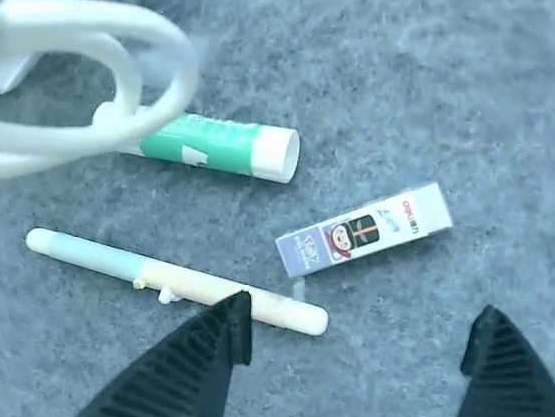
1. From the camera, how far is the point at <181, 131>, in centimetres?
It's roughly 17.3 cm from the lens.
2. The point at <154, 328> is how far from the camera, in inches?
8.0 in, roughly.
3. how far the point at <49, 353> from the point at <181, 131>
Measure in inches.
approx 5.4 in
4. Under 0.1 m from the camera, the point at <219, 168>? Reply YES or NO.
NO.
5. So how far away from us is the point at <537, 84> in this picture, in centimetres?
Somewhere near 14.9 cm.
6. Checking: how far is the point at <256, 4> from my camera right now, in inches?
It's about 7.0 in away.
